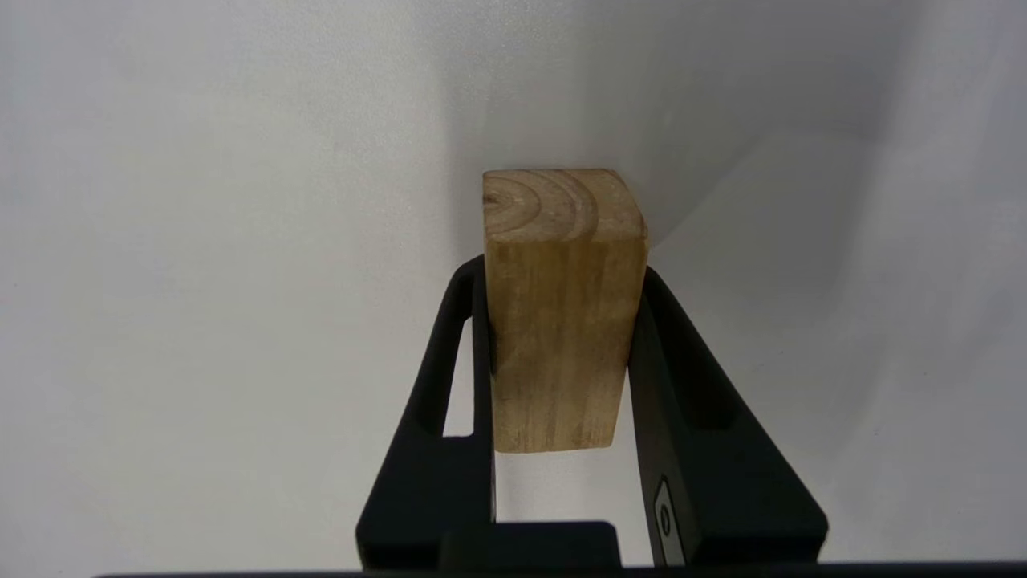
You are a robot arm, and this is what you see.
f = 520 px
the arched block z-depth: 9.1 cm
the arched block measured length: 6.0 cm
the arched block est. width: 2.6 cm
